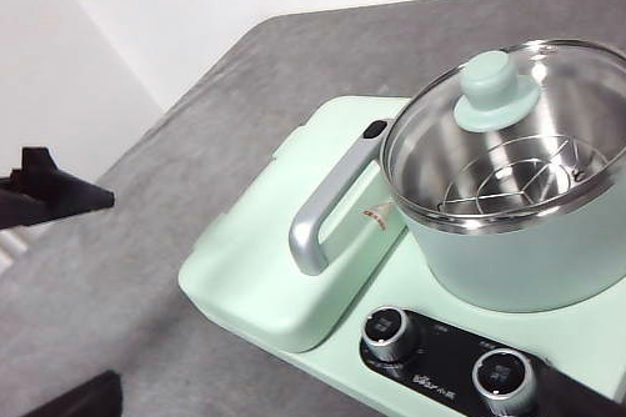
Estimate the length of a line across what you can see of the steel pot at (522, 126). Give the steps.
Real span ≈ 16.4 cm
Opposite edges: (429, 85), (560, 305)
Span in the image = √((560 - 429)² + (305 - 85)²) = 256 px
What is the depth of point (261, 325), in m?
0.41
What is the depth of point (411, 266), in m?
0.42
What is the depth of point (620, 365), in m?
0.31
